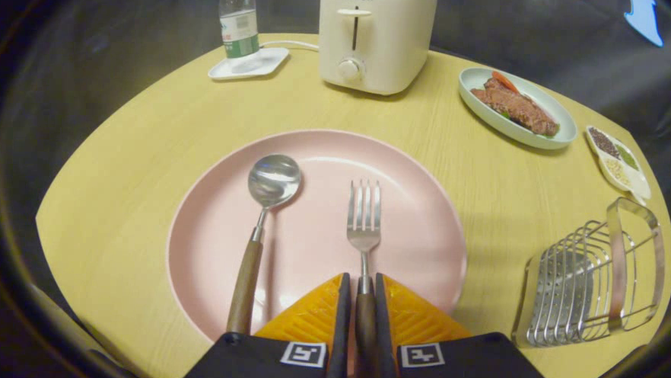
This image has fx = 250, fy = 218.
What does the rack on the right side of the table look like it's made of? It looks like it's made of shiny metal wire.
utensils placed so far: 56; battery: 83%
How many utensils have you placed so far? 56 utensils
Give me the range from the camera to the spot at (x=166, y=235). Around 0.189 m
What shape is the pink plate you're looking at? Round
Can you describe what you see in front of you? My gripper is at a fork lying beside a spoon on a pink plate, on a light wooden table with a toaster, a bottle, a wire rack and some dishes of food.
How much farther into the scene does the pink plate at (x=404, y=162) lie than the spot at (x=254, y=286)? Around 0.065 m
